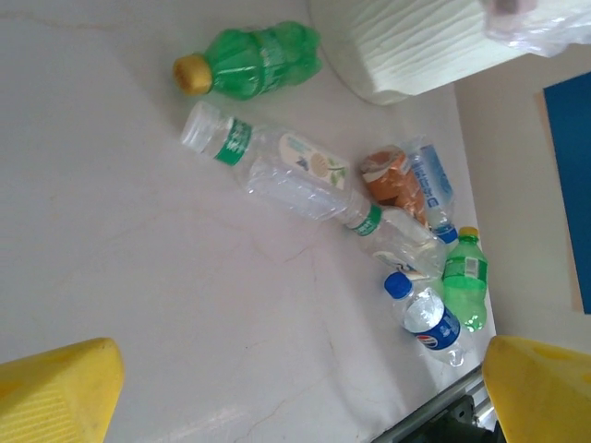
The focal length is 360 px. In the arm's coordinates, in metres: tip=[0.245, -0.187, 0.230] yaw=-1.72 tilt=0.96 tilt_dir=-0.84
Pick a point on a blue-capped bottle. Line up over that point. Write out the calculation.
Blue-capped bottle: pixel (421, 313)
Going straight down, the gripper lands at: (93, 328)
Gap right in the image ≈ 0.356 m
Gap up in the image ≈ 0.005 m
Image right, in the arm's axes = (cos(yaw), sin(yaw)) = (cos(-1.72), sin(-1.72)) = (-0.149, -0.989)
Image up, in the arm's axes = (-sin(yaw), cos(yaw)) = (0.989, -0.149)
Move = gap right × image right + gap up × image up = 0.356 × (-0.149, -0.989) + 0.005 × (0.989, -0.149) = (-0.048, -0.353) m
New position = tip + move = (0.245, -0.187) + (-0.048, -0.353) = (0.197, -0.540) m
Length of the move = √((-0.048)² + (-0.353)²) = 0.356 m
Lined up before moving (within 0.02 m)? 0.356 ≥ 0.02, so no
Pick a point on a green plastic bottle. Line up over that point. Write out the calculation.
Green plastic bottle: pixel (245, 65)
Going straight down, the gripper lands at: (93, 328)
Gap right in the image ≈ 0.079 m
Gap up in the image ≈ 0.213 m
Image right, in the arm's axes = (cos(yaw), sin(yaw)) = (cos(-1.72), sin(-1.72)) = (-0.149, -0.989)
Image up, in the arm's axes = (-sin(yaw), cos(yaw)) = (0.989, -0.149)
Move = gap right × image right + gap up × image up = 0.079 × (-0.149, -0.989) + 0.213 × (0.989, -0.149) = (0.199, -0.110) m
New position = tip + move = (0.245, -0.187) + (0.199, -0.110) = (0.444, -0.297) m
Length of the move = √(0.199² + (-0.110)²) = 0.227 m
Lined up before moving (within 0.02 m)? 0.227 ≥ 0.02, so no
